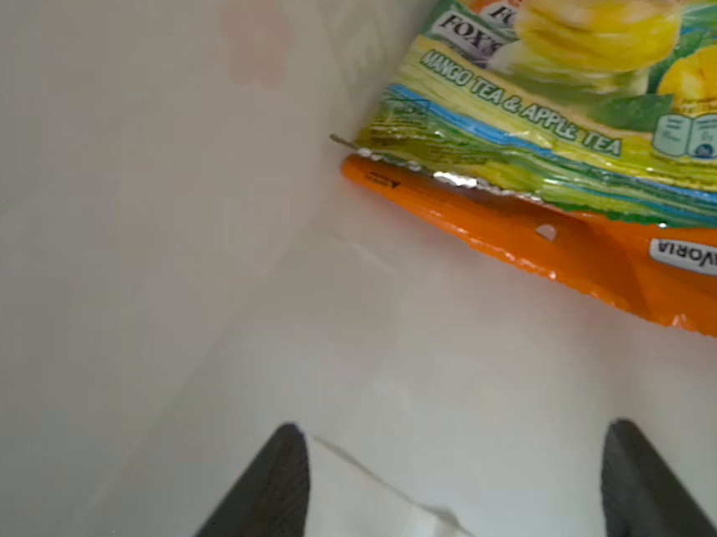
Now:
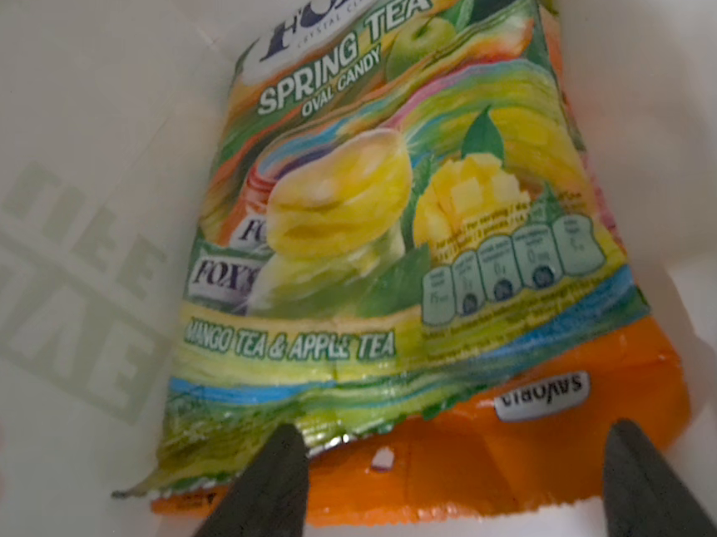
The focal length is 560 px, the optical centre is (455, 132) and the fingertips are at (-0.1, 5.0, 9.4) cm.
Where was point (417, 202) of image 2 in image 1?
[676, 62]
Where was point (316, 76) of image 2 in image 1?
out of view
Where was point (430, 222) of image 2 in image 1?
[684, 80]
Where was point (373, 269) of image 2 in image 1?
[609, 92]
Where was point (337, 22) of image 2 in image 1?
out of view
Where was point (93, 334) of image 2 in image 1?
[357, 16]
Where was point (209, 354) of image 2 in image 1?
[443, 81]
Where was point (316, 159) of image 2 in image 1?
out of view
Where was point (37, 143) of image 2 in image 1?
out of view
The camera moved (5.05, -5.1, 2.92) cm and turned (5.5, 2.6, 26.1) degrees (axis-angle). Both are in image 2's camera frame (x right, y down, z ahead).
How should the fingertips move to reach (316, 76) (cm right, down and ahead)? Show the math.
In image 1: out of view, so can't triangulate
Estimated depth ~ 18.2 cm
Right of the camera = (x - centre x) * depth / focal length = (316 - 455) * 18.2 / 560 = -4.5 cm
Down from the camera = (y - centre y) * depth / focal length = (76 - 132) * 18.2 / 560 = -1.8 cm
Offset = (right, down, depth) - fingertips = (-4.5, -1.8, 18.2) - (-0.1, 5.0, 9.4) = (-4.4, -6.8, 8.8) cm
If I closed now, would that point be between the fingertips? no
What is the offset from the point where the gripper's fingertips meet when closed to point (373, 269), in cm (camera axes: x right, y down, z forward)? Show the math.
In image 1: (609, 92)
Lens distortion: small
Corrected for the turn = (609, 92) rotated by (-5.5, -2.6, -26.1) degrees = (561, 87)
Disparity in x = 561 - 373 = 188 px
Pixels from centre = 561 - 455 = 106 px
Depth = (focal length * move right - pixels from centre * move ahead) / disparity = (560 * 5.05 - 106 * 2.92) / 188 = (2828 - 309.52) / 188 = 2518.48 / 188 = 13.4 cm
Right of the camera ~ -2.0 cm
Down from the camera ~ 3.1 cm
Offset = (right, down, depth) - fingertips = (-2.0, 3.1, 13.4) - (-0.1, 5.0, 9.4) = (-1.9, -1.9, 4.0) cm
If I closed now, would that point be between the fingertips? no
